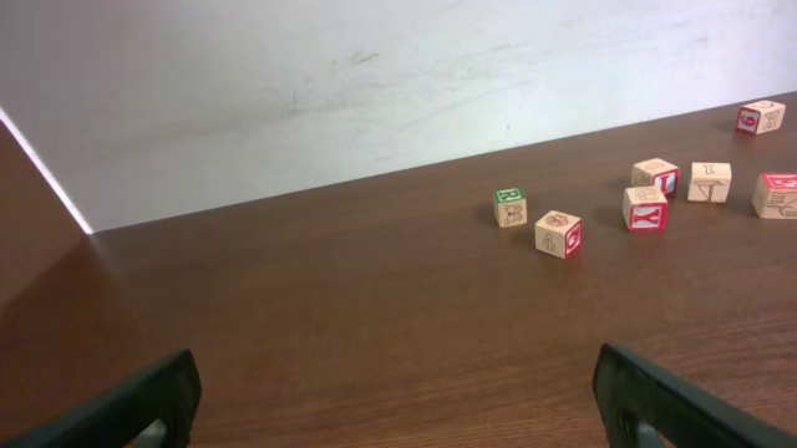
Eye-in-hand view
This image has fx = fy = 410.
[request] Would light from a torch held at the green-bordered cube at (x=507, y=198) have to travel left or right across the picture to reach the pale beige block at (x=710, y=182)?
[reply] right
[request] If this photo were printed as a transparency, would the pale beige block at (x=710, y=182) appear on the right or left when viewed face-up?
[reply] right
